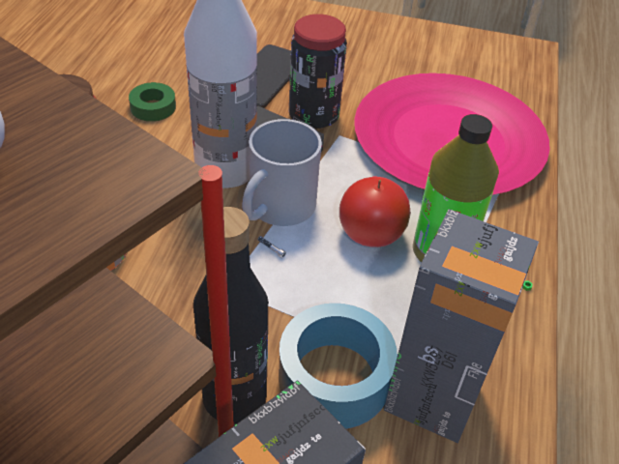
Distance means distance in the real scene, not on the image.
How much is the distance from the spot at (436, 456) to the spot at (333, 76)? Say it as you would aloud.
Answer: nineteen inches
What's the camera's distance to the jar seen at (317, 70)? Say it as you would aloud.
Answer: thirty-five inches
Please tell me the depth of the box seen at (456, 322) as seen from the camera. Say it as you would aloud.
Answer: twenty-two inches
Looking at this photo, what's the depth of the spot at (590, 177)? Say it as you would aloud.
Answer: eighty-one inches
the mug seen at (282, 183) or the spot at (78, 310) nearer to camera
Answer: the spot at (78, 310)
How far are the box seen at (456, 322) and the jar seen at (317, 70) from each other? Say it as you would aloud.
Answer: seventeen inches
